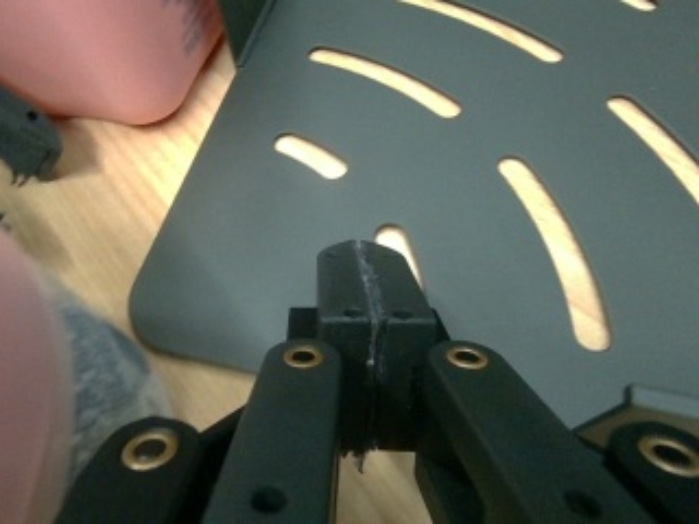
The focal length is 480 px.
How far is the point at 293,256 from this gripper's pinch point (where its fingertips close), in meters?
0.02

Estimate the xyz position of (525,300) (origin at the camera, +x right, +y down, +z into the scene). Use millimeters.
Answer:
(41, 9, 116)

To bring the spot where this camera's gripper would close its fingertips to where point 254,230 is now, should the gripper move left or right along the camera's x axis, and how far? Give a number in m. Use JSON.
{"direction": "left", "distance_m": 0.025}

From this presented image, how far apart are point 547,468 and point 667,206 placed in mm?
102

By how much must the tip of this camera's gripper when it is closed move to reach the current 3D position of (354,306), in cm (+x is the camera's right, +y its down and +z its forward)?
(0.2, 0.1, -3.4)

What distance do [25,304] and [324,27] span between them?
0.480 feet

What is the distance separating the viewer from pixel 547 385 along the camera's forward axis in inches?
4.17

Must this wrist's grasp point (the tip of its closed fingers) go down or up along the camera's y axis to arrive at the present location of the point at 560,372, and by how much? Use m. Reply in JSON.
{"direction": "down", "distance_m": 0.018}

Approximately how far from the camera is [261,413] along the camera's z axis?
0.06 meters

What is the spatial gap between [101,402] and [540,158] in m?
0.12

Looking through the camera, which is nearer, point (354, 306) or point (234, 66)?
point (354, 306)

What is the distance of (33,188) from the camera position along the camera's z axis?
141 millimetres

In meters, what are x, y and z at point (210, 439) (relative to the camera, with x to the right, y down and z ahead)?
(-0.019, 0.024, 0.062)

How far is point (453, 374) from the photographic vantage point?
68 millimetres

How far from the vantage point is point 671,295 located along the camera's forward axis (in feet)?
0.38

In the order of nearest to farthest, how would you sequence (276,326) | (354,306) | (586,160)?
(354,306) < (276,326) < (586,160)

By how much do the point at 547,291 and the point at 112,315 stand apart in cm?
10.9

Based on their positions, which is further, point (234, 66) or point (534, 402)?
point (234, 66)

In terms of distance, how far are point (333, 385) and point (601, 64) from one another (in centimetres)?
14.3

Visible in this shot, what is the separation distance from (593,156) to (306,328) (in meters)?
0.10

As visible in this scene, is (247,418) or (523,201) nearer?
(247,418)

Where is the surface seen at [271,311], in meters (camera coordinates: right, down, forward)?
(-0.019, 0.012, 0.117)

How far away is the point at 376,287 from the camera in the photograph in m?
0.09

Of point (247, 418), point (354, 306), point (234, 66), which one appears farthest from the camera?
point (234, 66)

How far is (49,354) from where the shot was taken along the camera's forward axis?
0.06 m

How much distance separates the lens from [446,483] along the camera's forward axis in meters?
0.07

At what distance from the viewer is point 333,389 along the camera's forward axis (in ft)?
0.21
